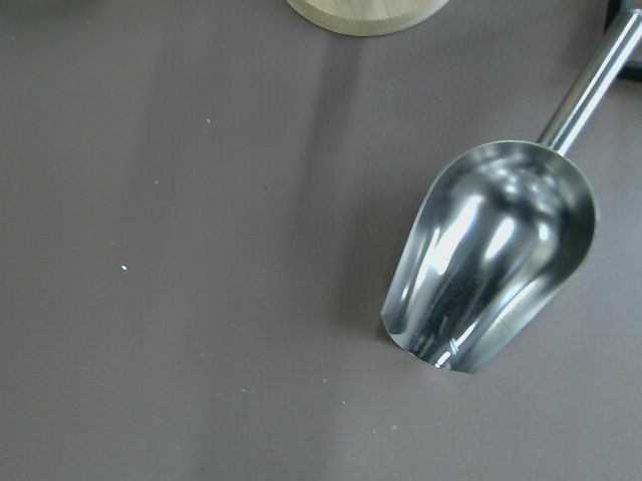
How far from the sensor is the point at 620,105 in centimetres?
31.3

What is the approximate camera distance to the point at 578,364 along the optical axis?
0.296 meters

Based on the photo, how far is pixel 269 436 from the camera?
11.98 inches

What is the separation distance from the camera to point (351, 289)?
1.021 feet

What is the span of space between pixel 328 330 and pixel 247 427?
0.083m

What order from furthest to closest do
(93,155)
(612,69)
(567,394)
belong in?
(93,155), (567,394), (612,69)

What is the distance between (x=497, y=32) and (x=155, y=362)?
32.8 centimetres

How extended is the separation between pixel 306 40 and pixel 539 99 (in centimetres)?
16.7

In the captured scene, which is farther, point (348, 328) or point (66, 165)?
point (66, 165)

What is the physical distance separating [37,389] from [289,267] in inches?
7.59

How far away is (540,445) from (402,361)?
3.92 inches

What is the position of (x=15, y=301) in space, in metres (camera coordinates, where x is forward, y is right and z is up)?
(0.326, -0.216, -0.044)

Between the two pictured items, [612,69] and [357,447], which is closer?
[612,69]

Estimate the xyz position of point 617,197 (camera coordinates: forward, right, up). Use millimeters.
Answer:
(307, 196, 27)

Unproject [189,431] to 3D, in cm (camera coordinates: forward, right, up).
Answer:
(30.8, -8.8, -12.8)

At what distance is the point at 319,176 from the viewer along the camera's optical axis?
0.321 m

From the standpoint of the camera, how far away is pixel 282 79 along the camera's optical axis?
1.086ft

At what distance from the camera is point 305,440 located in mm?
303

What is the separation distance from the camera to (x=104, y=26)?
34.5 cm

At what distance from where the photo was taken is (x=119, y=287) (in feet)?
1.056

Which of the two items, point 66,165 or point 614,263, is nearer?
point 614,263

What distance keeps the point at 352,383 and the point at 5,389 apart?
0.240 m

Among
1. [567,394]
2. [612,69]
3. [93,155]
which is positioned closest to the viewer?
[612,69]
